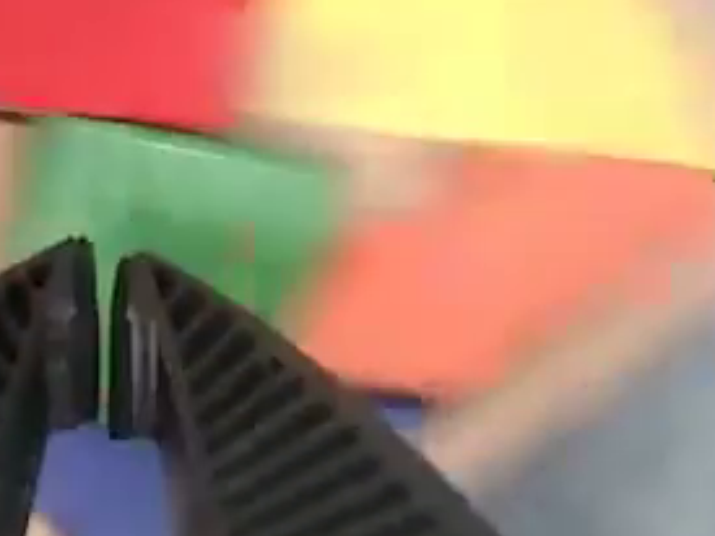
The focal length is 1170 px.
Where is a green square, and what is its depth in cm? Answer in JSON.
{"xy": [243, 214], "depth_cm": 14.5}
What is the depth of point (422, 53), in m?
0.148
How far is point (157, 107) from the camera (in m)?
0.142
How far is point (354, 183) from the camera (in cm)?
15.0
